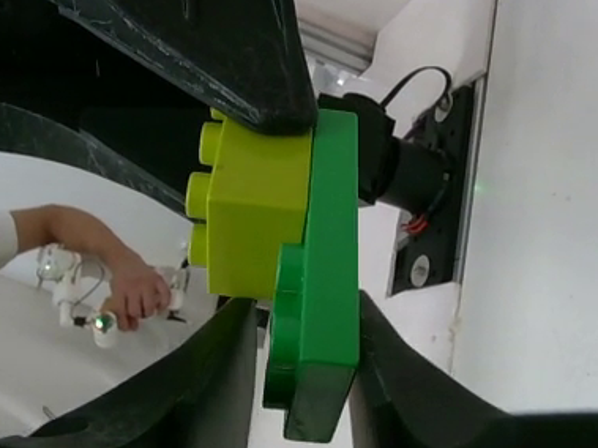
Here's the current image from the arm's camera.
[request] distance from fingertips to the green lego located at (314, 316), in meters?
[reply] 0.041
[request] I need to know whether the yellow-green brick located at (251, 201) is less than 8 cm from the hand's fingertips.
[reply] Yes.
